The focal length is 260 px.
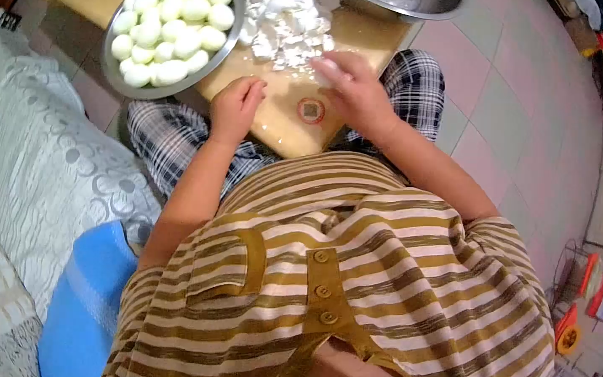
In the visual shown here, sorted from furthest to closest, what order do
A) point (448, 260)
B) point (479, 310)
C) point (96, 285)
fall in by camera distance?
point (96, 285)
point (448, 260)
point (479, 310)

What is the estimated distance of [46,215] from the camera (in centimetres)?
44.5

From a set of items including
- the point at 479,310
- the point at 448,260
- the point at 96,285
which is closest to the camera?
the point at 479,310

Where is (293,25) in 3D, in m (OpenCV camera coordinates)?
(-0.003, -0.278, 0.383)

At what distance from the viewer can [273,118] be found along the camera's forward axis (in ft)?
1.423

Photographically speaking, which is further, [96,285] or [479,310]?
[96,285]

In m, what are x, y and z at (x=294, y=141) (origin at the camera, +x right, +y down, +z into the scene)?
(-0.012, -0.080, 0.440)

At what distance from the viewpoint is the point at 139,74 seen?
0.343 meters

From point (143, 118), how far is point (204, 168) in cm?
14.1

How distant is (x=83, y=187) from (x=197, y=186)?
1.202 feet

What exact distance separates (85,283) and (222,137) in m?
0.383

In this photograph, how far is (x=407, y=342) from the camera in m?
0.143

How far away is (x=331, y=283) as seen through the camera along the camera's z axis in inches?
7.88

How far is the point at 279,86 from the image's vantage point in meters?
0.431

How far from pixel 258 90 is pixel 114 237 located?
0.429 meters

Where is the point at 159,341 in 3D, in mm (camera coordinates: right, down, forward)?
(-109, 127, 161)

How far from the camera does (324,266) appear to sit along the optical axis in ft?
0.701

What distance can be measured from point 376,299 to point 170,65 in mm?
428

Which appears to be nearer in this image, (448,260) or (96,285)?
(448,260)

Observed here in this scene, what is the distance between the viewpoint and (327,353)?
5.80 inches

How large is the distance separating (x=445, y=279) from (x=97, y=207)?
2.131ft

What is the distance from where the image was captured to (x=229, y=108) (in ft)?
1.199
